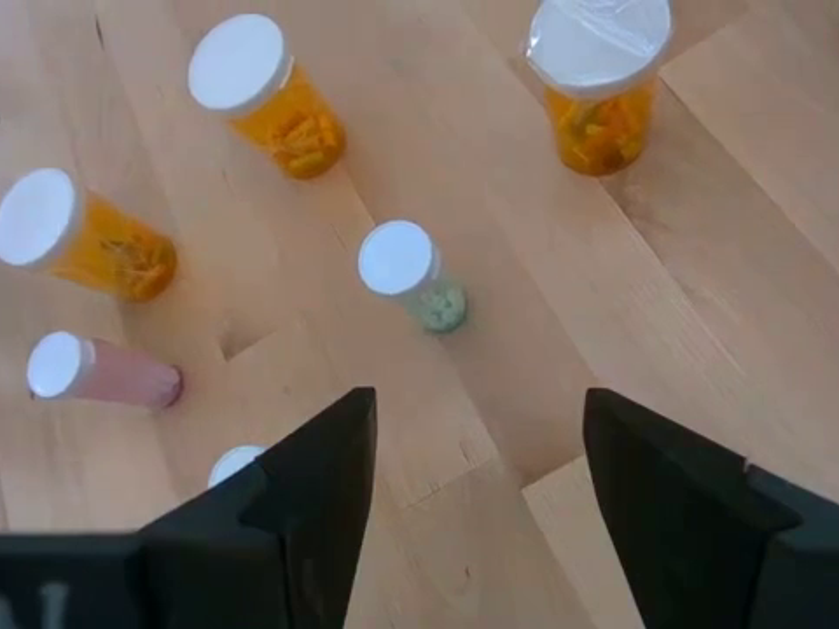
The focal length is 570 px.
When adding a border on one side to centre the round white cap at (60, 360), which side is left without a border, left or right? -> right
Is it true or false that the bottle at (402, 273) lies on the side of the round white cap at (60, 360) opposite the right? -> false
